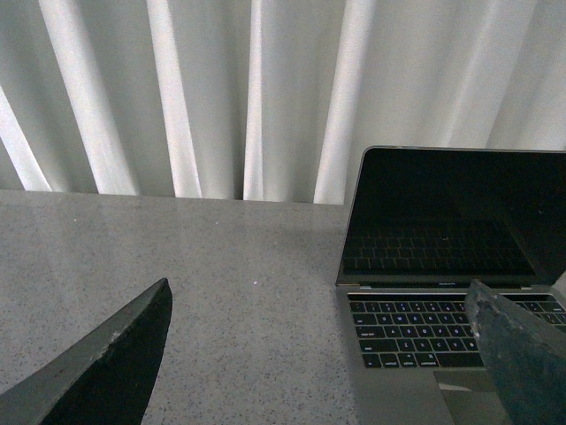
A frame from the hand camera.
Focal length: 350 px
The distance from the camera to point (554, 106) is 56 centimetres.
The z-distance from the camera to point (60, 357) is 7 centimetres.
In this photo, of point (325, 247) and point (96, 199), the one closer to the camera is point (325, 247).
Of point (222, 389) and point (197, 41), the one in front from the camera's view is point (222, 389).
From the viewpoint of this photo, point (126, 409) is 8 centimetres away.
